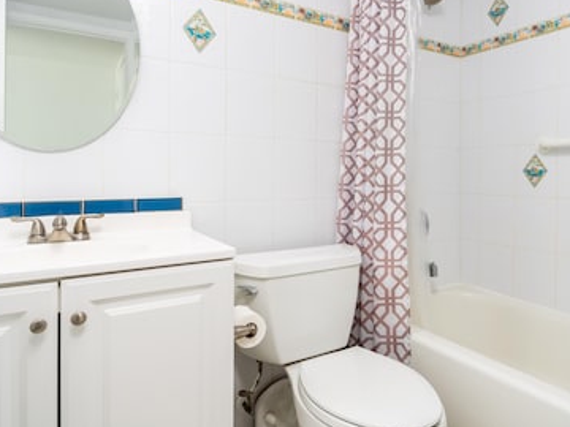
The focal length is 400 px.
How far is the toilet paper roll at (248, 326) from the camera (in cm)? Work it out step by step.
Edges: (247, 305), (247, 349)
Physical size ~ 13.0 cm
Size in pixels = 349 - 305 = 44 px
Depth = focal length * physical size / size in pixels = 400 * 13.0 / 44 = 118.2 cm
